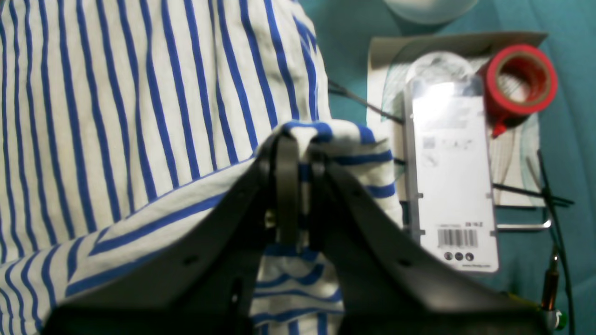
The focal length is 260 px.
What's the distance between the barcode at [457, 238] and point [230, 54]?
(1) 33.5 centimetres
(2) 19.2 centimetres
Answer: 2
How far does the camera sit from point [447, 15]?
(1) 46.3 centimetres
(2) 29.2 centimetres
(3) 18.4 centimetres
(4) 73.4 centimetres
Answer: 3
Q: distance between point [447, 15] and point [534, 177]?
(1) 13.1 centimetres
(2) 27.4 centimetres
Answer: 1
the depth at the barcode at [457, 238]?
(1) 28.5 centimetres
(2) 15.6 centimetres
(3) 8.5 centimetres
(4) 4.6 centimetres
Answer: 2
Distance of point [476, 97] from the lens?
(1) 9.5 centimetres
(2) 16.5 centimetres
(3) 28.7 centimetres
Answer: 2
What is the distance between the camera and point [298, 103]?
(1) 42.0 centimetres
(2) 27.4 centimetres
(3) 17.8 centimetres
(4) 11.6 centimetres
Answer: 3
